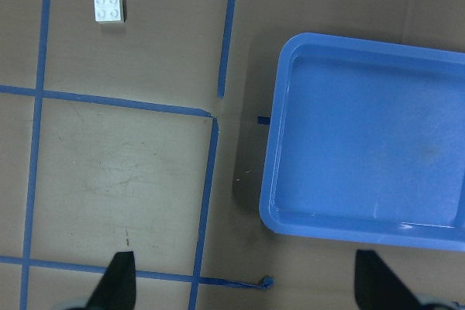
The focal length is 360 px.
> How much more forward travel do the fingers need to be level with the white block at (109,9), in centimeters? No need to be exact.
32 centimeters.
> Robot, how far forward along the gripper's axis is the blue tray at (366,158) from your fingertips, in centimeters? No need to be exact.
Something like 34 centimeters.
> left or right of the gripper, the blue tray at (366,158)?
Right, that's it.
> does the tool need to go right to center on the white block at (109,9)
No
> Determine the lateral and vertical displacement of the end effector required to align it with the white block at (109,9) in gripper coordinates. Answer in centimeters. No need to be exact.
Shift 16 centimeters left and 17 centimeters up.
